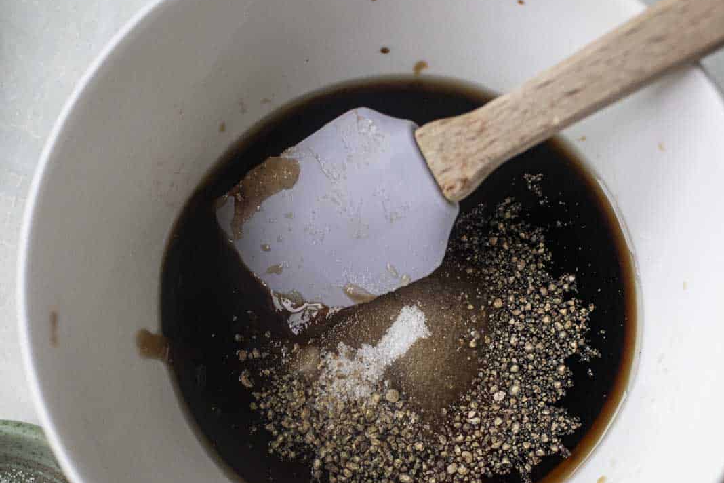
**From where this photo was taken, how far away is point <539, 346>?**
35.9 centimeters

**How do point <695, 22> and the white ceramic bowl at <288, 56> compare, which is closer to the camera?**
point <695, 22>

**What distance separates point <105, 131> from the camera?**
32.7 centimeters

